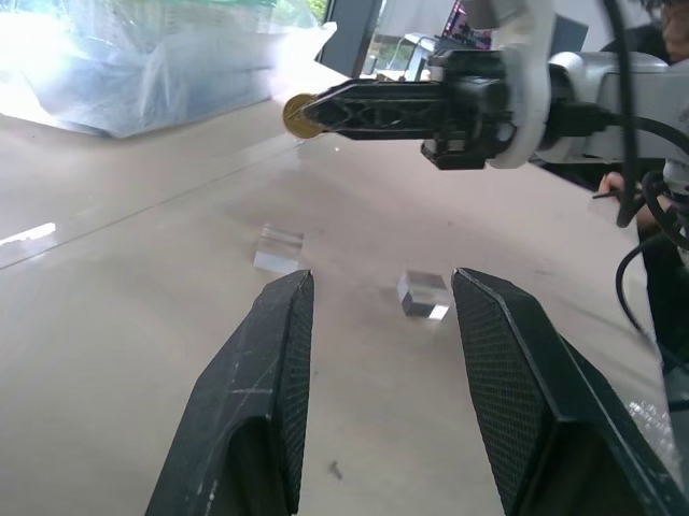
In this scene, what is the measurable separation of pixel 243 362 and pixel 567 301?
14.37 inches

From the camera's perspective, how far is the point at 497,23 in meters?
0.221

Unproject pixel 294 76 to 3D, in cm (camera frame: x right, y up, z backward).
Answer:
(-6.5, 23.1, -54.0)

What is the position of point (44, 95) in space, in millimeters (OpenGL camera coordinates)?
(-216, 118, -305)

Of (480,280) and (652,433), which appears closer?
(480,280)

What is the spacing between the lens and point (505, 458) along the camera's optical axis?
0.072 meters

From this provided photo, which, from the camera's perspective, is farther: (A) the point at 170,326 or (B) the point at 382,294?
(B) the point at 382,294

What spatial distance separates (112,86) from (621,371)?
1.446 feet

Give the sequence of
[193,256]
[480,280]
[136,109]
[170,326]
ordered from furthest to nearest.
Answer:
[136,109] > [193,256] > [170,326] > [480,280]

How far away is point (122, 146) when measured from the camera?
0.361m

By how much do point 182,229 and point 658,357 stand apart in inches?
15.04

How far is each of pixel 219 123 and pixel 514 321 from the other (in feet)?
1.425

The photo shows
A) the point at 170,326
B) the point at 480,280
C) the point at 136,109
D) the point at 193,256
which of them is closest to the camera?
the point at 480,280

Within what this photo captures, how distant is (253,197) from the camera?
0.355m

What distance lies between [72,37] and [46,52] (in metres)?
0.021

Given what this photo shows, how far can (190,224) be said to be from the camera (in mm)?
305

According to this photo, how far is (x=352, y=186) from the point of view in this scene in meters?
0.416

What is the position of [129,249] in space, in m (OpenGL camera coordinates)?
(-0.136, 0.006, -0.268)

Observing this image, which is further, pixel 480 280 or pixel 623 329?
pixel 623 329

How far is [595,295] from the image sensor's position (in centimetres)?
38.7

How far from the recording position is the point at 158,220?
11.76 inches

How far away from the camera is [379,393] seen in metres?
0.231

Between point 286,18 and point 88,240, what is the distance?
343mm
